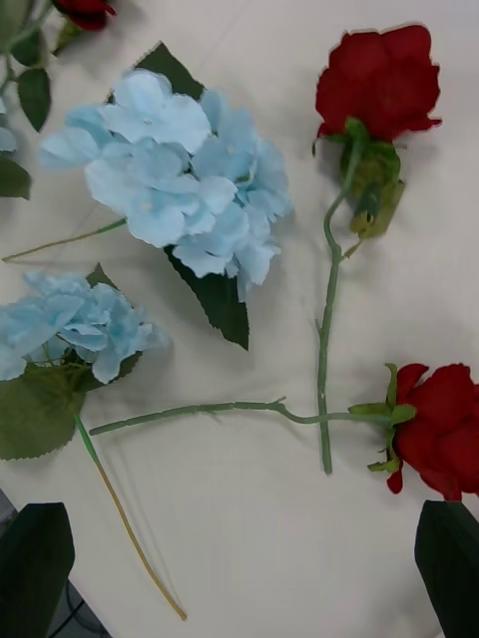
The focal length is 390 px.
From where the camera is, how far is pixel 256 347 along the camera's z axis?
31.7 centimetres

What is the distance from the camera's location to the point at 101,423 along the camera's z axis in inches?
13.97

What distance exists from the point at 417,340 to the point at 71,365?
274 mm

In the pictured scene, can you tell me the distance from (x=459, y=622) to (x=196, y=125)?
24.1 centimetres

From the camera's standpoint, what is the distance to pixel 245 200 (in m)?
0.277

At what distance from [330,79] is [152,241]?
6.67 inches

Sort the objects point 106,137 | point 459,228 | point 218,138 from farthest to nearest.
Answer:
point 459,228 > point 218,138 > point 106,137

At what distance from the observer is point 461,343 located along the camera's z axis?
0.277 metres

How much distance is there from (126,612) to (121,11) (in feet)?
1.801

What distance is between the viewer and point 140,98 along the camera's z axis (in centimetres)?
22.9

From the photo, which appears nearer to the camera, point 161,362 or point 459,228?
point 459,228

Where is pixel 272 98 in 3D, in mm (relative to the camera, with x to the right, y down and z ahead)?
(32, -183, 320)

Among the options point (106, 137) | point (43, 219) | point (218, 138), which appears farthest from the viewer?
point (43, 219)

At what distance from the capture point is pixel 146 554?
1.112 ft

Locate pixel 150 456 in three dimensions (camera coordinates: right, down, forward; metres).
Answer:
(-0.073, 0.118, 0.340)

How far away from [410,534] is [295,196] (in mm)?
269

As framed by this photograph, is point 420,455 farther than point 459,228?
No

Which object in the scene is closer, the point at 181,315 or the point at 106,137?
the point at 106,137

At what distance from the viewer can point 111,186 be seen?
0.706 ft

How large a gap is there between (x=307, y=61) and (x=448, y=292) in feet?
0.703

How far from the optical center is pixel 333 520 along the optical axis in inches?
11.70

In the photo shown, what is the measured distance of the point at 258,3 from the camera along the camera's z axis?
326 mm

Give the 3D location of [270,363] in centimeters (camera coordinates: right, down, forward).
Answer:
(2.9, 3.4, 31.4)
